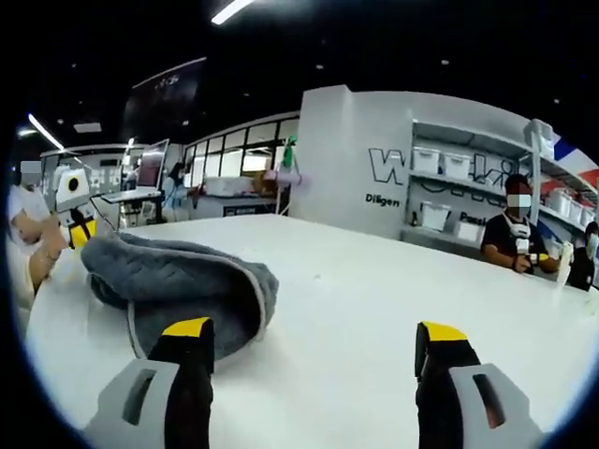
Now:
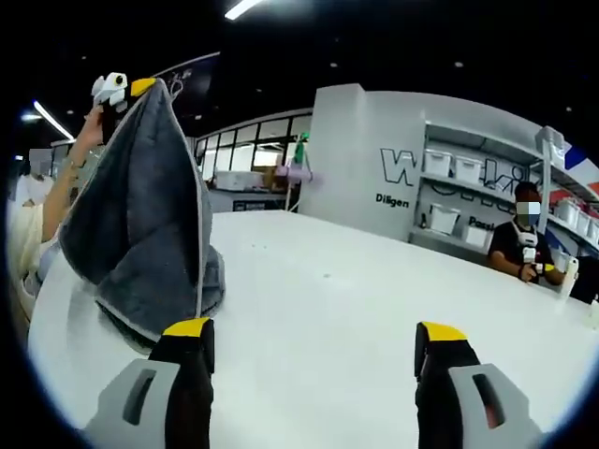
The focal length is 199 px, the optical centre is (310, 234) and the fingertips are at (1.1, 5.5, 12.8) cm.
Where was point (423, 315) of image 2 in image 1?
[419, 314]
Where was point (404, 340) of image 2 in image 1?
[402, 340]
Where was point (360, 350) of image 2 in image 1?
[356, 352]
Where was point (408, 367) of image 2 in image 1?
[409, 367]
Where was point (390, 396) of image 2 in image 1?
[389, 397]
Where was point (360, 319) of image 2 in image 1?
[355, 320]
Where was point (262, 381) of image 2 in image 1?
[263, 385]
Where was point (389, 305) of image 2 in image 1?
[384, 305]
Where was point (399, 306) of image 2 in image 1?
[394, 305]
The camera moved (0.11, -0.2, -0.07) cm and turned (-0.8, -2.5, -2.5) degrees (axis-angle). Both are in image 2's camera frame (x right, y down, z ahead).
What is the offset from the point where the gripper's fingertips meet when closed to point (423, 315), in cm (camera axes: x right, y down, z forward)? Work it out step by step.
Same point in image 1: (419, 314)
Lens distortion: too large to triangulate
Estimated depth ≈ 28.8 cm
Right of the camera ≈ 19.8 cm
Down from the camera ≈ 14.4 cm
Offset = (right, down, depth) - fingertips = (19.8, 14.4, 28.8) - (1.1, 5.5, 12.8) = (18.7, 8.9, 16.0) cm
Is that point where the fingertips would close? no
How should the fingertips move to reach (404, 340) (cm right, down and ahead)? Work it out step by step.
Same point in image 1: (402, 340)
Lens distortion: too large to triangulate
Estimated depth ≈ 22.7 cm
Right of the camera ≈ 13.1 cm
Down from the camera ≈ 14.8 cm
Offset = (right, down, depth) - fingertips = (13.1, 14.8, 22.7) - (1.1, 5.5, 12.8) = (12.0, 9.3, 9.9) cm
Is that point where the fingertips would close? no
